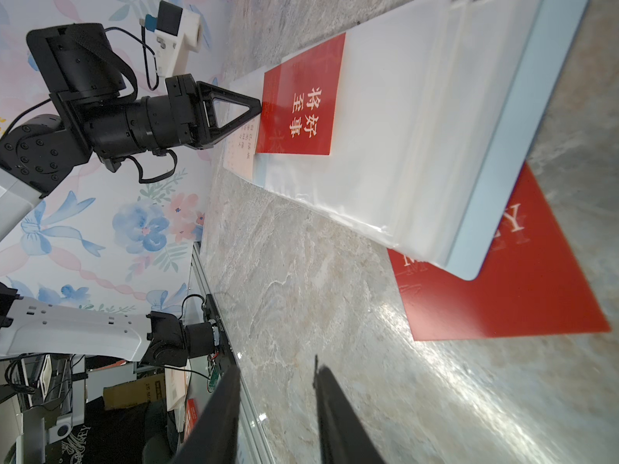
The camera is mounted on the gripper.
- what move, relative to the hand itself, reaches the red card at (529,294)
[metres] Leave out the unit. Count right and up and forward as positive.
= (0.125, 0.002, 0.044)
